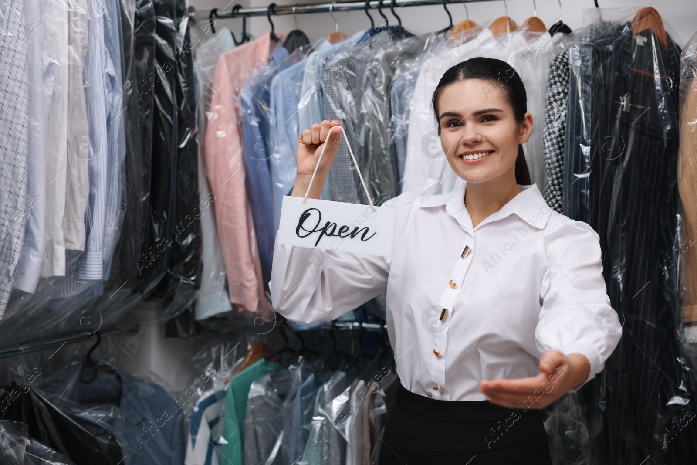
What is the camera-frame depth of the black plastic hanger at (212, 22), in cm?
185.7
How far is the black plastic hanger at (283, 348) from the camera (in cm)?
177.1
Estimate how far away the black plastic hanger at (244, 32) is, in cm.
189.6
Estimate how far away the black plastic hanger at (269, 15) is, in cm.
180.1
